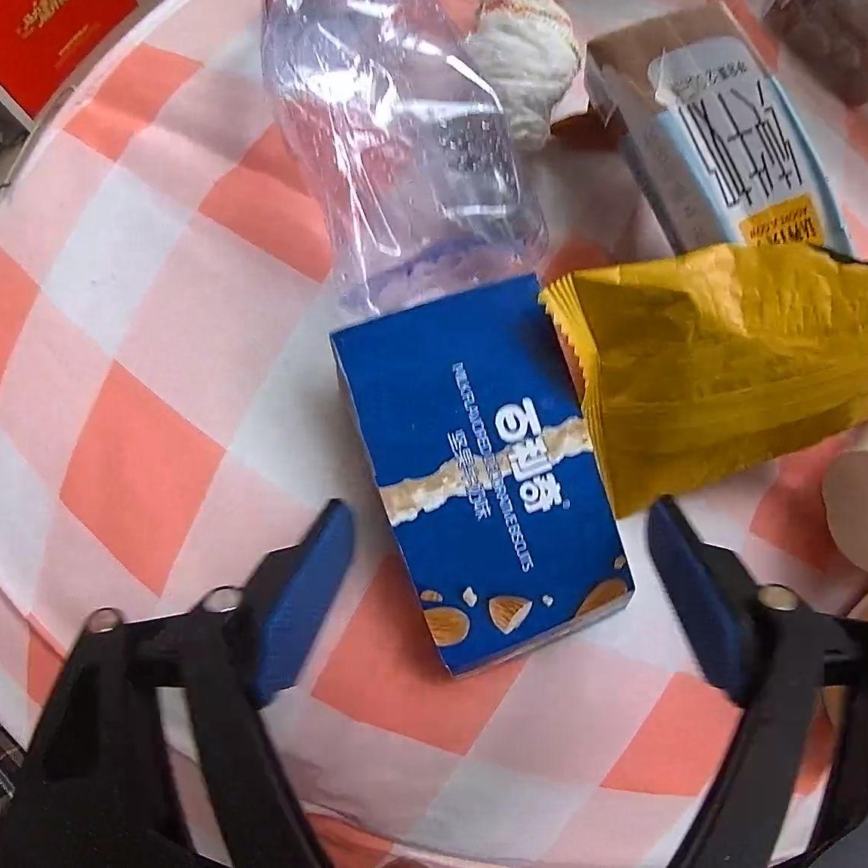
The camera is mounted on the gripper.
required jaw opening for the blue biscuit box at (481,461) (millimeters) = 52
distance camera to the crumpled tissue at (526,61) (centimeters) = 12
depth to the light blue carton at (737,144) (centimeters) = 10
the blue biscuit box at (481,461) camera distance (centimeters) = 11
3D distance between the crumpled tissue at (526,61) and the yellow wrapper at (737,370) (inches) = 4
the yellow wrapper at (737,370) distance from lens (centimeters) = 10
